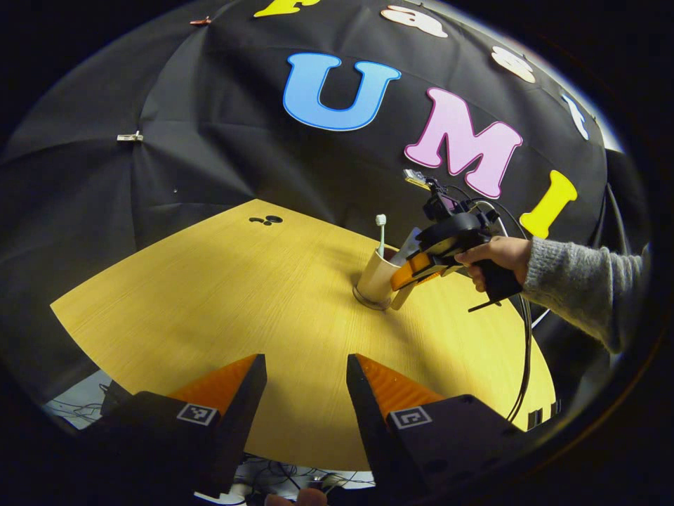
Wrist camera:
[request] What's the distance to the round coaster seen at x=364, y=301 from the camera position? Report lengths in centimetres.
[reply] Looking through the camera, the round coaster seen at x=364, y=301 is about 43.9 cm away.
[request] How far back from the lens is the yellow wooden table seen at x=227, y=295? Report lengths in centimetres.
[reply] The range from the camera to the yellow wooden table seen at x=227, y=295 is 32.3 cm.
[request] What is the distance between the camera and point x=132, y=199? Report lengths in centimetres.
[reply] In this image, the depth of point x=132, y=199 is roughly 46.6 cm.
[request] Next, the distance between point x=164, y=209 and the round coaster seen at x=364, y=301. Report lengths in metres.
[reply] The distance from point x=164, y=209 to the round coaster seen at x=364, y=301 is 0.701 m.
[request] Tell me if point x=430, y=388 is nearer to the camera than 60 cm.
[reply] Yep.
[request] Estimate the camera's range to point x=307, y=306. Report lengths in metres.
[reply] Point x=307, y=306 lies at roughly 0.372 m from the camera.
